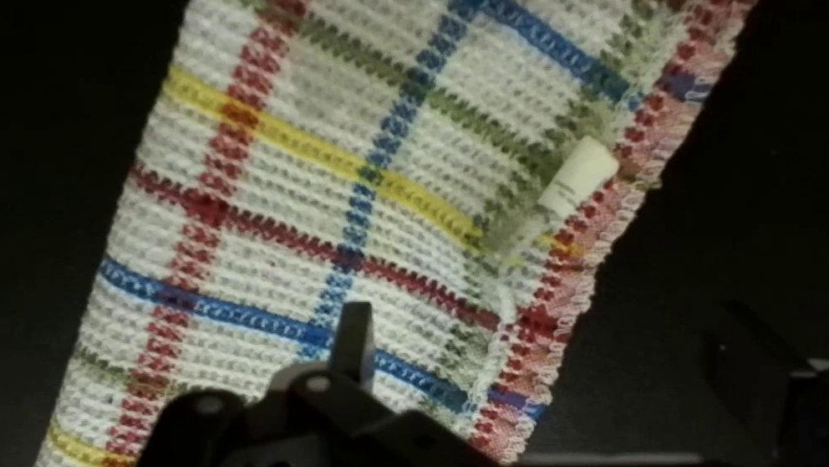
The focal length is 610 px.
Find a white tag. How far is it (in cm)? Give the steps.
Pixel: (589, 166)
Edges: (556, 213), (604, 147)
Size in pixels = sqrt((604 - 556)^2 + (213 - 147)^2) = 82 px
Physical size: about 2.4 cm
Distance = focal length * physical size / size in pixels = 610 * 2.4 / 82 = 17.9 cm
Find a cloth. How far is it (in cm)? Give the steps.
Pixel: (381, 100)
Edges: (138, 149), (587, 306)
Size in pixels = sqrt((587 - 138)^2 + (306 - 149)^2) = 476 px
Physical size: about 14.4 cm
Distance = focal length * physical size / size in pixels = 610 * 14.4 / 476 = 18.5 cm
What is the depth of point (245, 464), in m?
0.11
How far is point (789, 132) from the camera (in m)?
0.19
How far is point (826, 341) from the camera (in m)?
0.20
